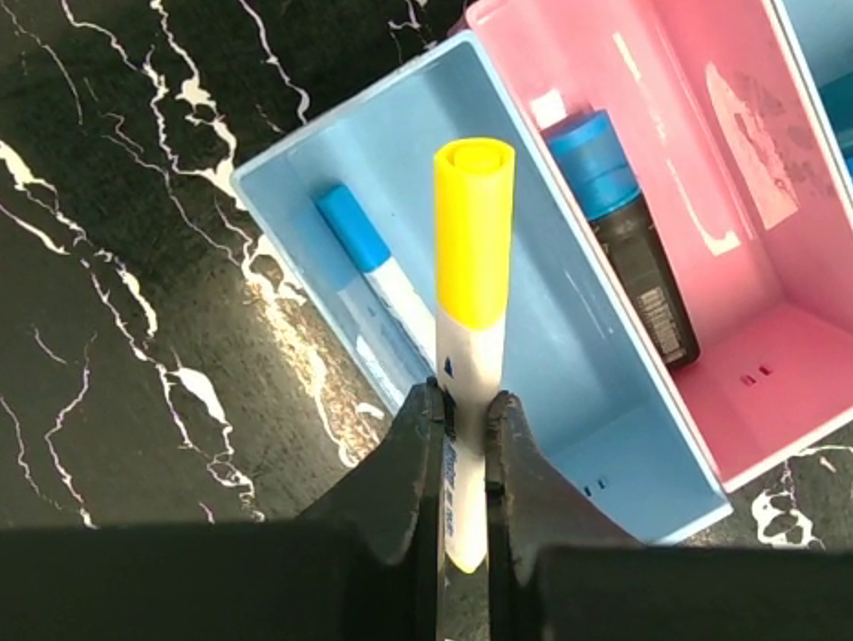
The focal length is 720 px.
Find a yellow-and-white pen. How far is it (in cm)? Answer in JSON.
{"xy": [471, 169], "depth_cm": 11.2}
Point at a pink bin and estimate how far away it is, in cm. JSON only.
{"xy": [647, 26], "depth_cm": 25.3}
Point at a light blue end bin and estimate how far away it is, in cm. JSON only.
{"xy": [597, 398], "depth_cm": 29.2}
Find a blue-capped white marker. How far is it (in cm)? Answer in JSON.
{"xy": [337, 202], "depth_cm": 24.4}
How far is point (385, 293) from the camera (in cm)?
25.7
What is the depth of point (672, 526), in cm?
23.2
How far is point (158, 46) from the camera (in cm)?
23.6
